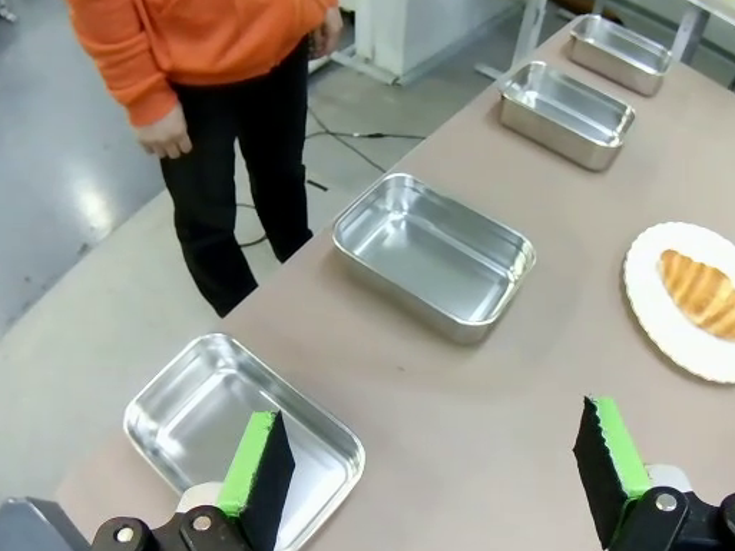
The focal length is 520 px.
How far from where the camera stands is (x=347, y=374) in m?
0.481

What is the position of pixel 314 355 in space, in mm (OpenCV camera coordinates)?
(-51, 76, 491)

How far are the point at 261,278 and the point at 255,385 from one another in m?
1.231

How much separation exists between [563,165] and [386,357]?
0.372 metres

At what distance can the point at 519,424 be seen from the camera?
1.481 feet

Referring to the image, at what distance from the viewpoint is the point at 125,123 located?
6.998 feet

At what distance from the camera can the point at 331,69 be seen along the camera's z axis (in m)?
2.336

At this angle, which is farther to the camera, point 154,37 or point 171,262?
point 171,262

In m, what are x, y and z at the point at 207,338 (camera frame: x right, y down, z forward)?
(-0.141, 0.055, 0.439)

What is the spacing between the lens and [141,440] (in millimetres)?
403

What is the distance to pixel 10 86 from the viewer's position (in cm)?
240.0

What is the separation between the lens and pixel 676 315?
1.672 feet

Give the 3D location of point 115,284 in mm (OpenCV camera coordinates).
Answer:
(-871, 28, 1652)

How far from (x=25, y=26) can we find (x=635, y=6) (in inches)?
167.97

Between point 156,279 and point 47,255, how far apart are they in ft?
1.680

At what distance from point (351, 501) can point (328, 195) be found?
60.38 inches

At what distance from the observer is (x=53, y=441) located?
1.330m

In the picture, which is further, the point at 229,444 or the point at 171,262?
the point at 171,262

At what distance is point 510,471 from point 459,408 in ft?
0.247

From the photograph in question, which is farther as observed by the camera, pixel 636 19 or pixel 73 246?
pixel 636 19

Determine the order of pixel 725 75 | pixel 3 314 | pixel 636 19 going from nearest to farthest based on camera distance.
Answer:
pixel 3 314 → pixel 725 75 → pixel 636 19

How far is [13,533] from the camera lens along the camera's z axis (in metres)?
0.742

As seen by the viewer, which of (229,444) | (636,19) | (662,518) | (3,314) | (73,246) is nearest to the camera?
(662,518)
